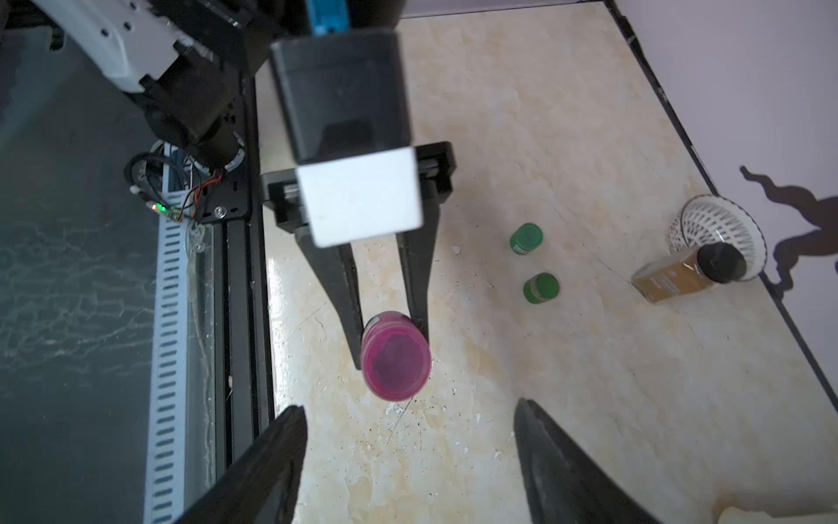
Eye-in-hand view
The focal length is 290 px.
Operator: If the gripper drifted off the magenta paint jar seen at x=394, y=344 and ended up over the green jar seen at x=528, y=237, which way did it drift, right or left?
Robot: right
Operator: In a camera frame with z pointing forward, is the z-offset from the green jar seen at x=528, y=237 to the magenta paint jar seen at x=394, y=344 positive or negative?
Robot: negative
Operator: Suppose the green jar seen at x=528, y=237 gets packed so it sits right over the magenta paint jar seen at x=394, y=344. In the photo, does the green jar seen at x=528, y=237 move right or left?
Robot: left
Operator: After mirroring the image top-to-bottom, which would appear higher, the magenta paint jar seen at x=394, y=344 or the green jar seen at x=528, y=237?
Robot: the magenta paint jar
